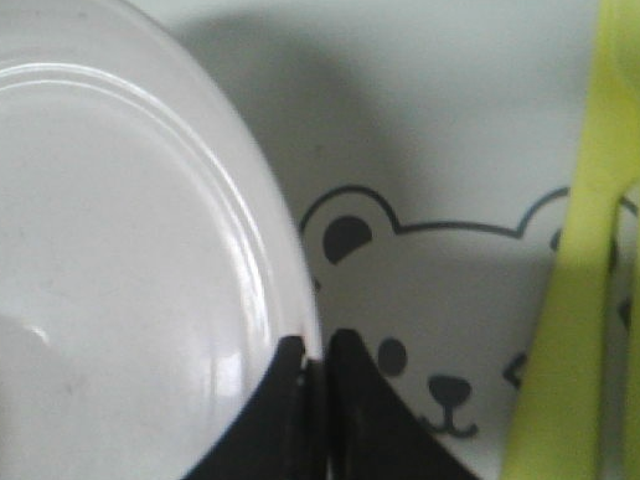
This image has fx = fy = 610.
Looking through the camera, pixel [623, 46] is about 0.164 m away.
The range offset of pixel [373, 182] beyond pixel [140, 478] is 0.048 m.
The camera depth at pixel [160, 438] is 0.146 m.
Measured in 3D, the distance from pixel [165, 88] to pixel [160, 438] is 0.081 m.
The vector from pixel [623, 46] to pixel [373, 182] has a length of 0.078 m.
